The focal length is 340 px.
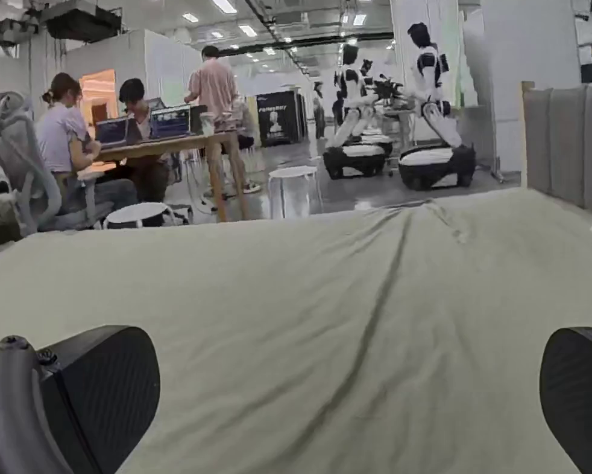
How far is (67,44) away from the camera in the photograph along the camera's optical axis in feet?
18.868

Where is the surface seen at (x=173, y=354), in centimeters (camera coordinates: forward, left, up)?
(51.3, 19.3, -18.9)

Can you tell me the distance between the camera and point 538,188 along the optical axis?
92.2 centimetres

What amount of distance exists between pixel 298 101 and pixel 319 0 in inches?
101.21

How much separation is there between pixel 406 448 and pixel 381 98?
3.535 metres

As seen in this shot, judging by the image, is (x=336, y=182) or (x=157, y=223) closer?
(x=157, y=223)

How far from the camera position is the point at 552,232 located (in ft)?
2.147

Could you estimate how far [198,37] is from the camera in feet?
23.373

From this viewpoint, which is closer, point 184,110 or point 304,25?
point 184,110

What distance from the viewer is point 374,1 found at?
6.152 metres

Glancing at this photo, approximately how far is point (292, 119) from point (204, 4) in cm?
350.2

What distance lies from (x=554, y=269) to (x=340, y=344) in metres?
0.424

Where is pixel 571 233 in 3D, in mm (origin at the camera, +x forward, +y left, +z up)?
(623, -626, -25)

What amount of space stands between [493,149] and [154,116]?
2915 mm

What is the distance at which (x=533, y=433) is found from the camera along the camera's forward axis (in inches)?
10.56

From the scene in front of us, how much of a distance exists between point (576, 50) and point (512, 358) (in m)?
3.437

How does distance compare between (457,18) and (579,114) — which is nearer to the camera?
(579,114)

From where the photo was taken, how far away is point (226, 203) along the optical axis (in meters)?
3.433

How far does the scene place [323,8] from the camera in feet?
22.328

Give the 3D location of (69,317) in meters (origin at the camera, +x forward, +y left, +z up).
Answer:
(0.622, 0.472, -0.189)

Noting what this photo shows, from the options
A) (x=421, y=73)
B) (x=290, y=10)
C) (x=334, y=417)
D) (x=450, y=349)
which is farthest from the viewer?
(x=290, y=10)

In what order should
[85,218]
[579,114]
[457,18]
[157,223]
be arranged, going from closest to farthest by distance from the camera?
[579,114] < [157,223] < [85,218] < [457,18]

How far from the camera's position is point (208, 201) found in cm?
321.2
